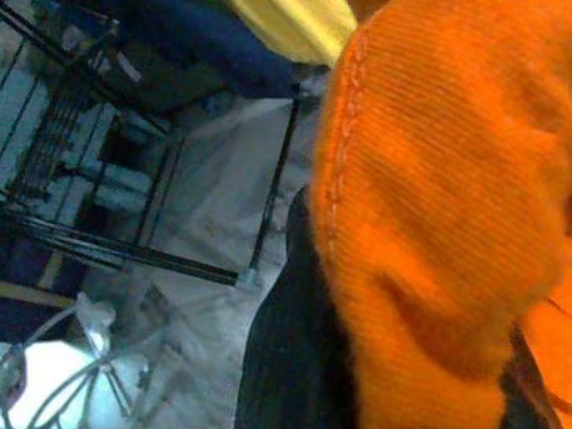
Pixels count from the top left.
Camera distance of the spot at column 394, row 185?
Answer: 0.054 m
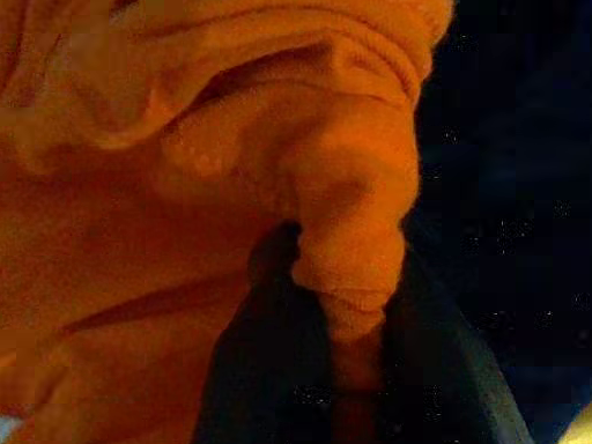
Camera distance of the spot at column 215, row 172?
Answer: 0.076 m
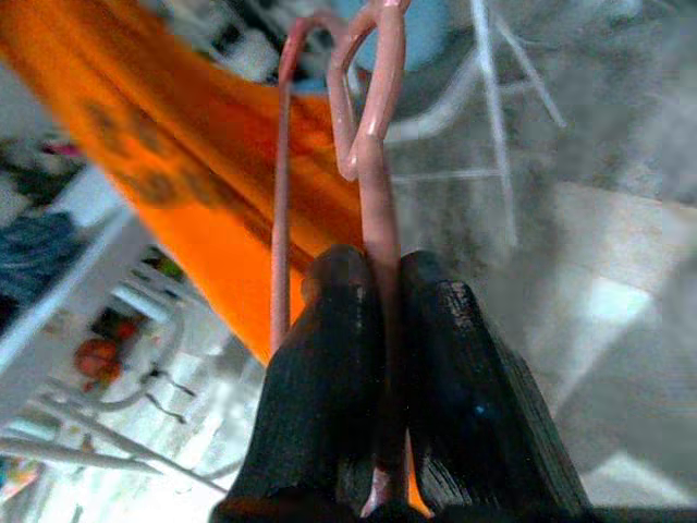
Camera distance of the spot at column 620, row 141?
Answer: 1.008 m
